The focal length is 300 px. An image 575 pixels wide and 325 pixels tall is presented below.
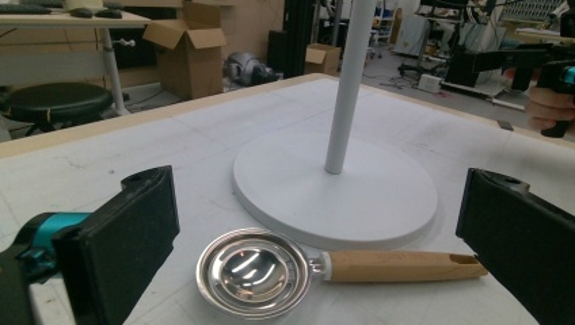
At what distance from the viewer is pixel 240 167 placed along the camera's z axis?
0.297m

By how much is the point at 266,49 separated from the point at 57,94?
2.559 metres

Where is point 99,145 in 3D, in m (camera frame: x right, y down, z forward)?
(-0.214, -0.019, 0.333)

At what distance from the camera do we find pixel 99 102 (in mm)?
1002

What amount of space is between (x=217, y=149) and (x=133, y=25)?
1312 millimetres

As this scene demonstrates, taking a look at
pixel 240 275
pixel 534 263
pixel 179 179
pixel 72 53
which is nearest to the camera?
pixel 534 263

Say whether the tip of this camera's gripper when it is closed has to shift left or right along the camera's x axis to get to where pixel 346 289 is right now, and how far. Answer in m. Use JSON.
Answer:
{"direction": "right", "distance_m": 0.030}

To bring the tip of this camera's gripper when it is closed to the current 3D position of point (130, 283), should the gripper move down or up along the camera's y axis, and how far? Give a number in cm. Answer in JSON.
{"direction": "down", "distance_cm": 1.9}

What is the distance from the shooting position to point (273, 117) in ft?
1.503

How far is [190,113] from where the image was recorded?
442 mm

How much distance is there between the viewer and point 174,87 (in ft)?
7.575

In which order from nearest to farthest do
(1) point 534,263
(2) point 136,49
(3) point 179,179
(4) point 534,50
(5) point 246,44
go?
(1) point 534,263
(3) point 179,179
(4) point 534,50
(2) point 136,49
(5) point 246,44

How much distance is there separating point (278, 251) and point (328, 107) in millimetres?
359

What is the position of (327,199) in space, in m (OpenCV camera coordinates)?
(0.036, 0.033, 0.266)

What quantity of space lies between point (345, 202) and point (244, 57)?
8.135 feet

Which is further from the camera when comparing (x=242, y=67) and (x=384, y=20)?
(x=384, y=20)

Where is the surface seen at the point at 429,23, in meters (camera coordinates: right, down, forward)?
(1.723, -1.696, 3.561)

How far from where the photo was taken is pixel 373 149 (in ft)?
1.190

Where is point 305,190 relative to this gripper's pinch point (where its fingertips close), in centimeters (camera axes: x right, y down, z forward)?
(0.7, 1.8, 16.2)

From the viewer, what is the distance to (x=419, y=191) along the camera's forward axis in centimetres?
28.9

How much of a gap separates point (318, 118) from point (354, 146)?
119 mm

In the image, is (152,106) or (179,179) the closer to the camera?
(179,179)

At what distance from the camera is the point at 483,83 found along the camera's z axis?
335.7cm

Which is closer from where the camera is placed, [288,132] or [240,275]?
[240,275]

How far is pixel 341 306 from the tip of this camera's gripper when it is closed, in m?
0.113

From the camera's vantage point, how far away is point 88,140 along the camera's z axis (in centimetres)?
34.1

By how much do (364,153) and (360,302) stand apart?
196 mm
